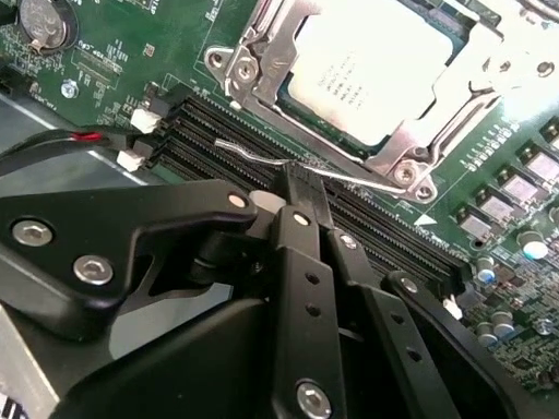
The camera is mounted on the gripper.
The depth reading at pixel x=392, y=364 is 0.080 meters.
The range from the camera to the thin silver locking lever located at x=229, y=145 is 0.174 meters.
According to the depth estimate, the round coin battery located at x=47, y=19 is 0.161 meters from the camera.
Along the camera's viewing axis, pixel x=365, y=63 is 0.143 meters out.
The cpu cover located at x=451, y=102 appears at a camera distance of 0.145 meters.
